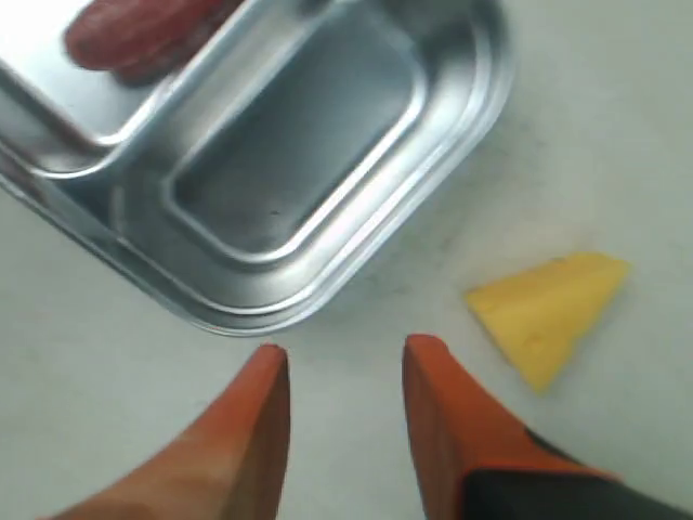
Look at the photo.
**Question:** how far is it the sausage located at x=138, y=35 to point x=569, y=443
A) 28.4 cm B) 47.0 cm
**Answer:** A)

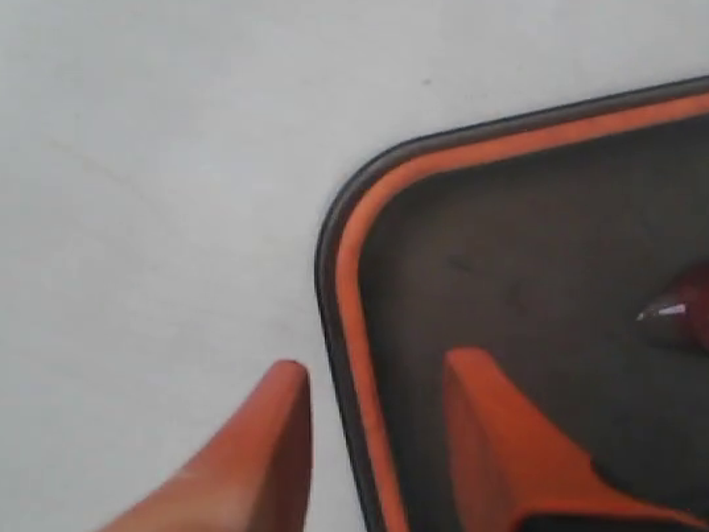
**Question:** how far is it the dark lid located at x=551, y=244 to point x=559, y=38
A) 6.7 cm B) 13.8 cm
**Answer:** A)

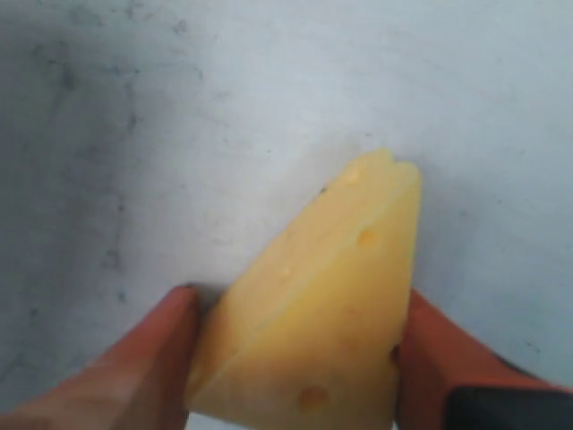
**Question:** how far is it the wedge located at x=358, y=243 to point x=419, y=416
A) 0.7 cm B) 3.5 cm C) 1.2 cm D) 2.0 cm
**Answer:** B)

